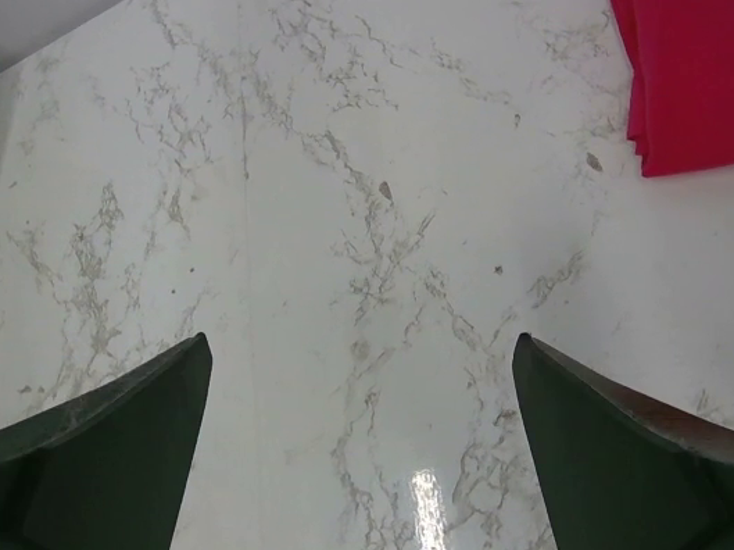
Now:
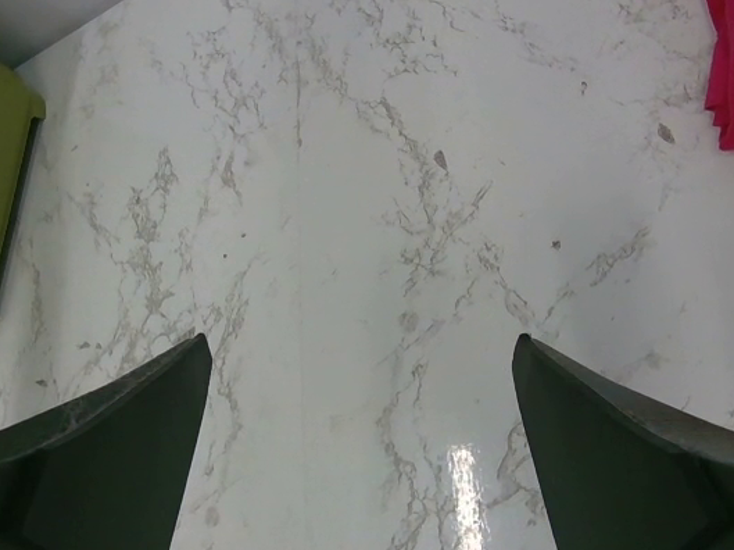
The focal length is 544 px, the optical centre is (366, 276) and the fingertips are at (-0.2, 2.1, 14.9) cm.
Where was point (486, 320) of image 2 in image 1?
[435, 345]
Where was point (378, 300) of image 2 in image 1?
[329, 330]
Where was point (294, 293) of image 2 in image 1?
[245, 327]
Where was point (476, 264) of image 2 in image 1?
[423, 291]
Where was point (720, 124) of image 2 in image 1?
[642, 152]
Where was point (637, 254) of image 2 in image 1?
[574, 277]
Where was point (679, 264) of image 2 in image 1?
[612, 285]
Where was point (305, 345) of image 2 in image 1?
[258, 378]
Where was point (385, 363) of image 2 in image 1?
[338, 392]
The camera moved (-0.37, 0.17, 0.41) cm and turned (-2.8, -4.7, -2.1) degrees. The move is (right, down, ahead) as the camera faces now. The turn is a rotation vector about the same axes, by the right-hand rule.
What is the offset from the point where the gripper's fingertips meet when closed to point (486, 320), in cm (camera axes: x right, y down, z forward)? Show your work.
Match in image 1: (435, 345)
Lens distortion: small
Corrected for the turn = (435, 345) rotated by (2.8, 4.7, 2.1) degrees = (478, 322)
Shift in x = 478 − 486 = -8 px, too small to triangulate
Depth by eye ≈ 30.9 cm
Right of the camera = (x − centre x) × depth / focal length = (486 − 366) × 30.9 / 544 = 6.8 cm
Down from the camera = (y − centre y) × depth / focal length = (320 − 276) × 30.9 / 544 = 2.5 cm
Offset = (right, down, depth) − fingertips = (6.8, 2.5, 30.9) − (-0.2, 2.1, 14.9) = (7.0, 0.4, 16.0) cm
Between the fingers? no
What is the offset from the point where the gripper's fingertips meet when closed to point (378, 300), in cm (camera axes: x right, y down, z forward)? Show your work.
Match in image 1: (329, 330)
Lens distortion: small
Corrected for the turn = (329, 330) rotated by (2.8, 4.7, 2.1) degrees = (372, 303)
Shift in x = 372 − 378 = -6 px, too small to triangulate
Depth by eye ≈ 34.7 cm
Right of the camera = (x − centre x) × depth / focal length = (378 − 366) × 34.7 / 544 = 0.8 cm
Down from the camera = (y − centre y) × depth / focal length = (300 − 276) × 34.7 / 544 = 1.5 cm
Offset = (right, down, depth) − fingertips = (0.8, 1.5, 34.7) − (-0.2, 2.1, 14.9) = (1.0, -0.6, 19.8) cm
Between the fingers? no
